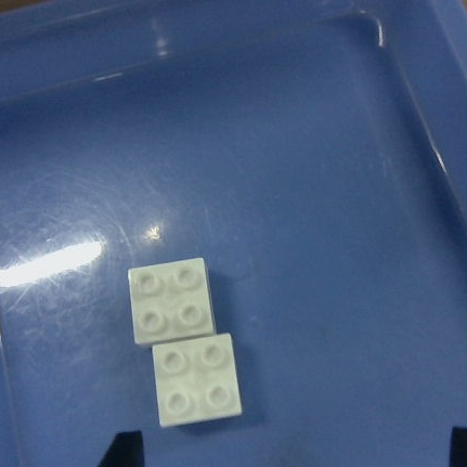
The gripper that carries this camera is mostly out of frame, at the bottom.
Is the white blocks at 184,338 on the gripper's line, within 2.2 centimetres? no
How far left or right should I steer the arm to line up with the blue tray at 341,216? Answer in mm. 27 millimetres to the right
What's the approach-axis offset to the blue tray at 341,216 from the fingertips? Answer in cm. 8.0 centimetres
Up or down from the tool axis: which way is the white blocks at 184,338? up
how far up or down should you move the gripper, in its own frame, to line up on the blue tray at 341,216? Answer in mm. 72 millimetres up
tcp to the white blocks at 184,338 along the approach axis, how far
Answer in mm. 44 millimetres
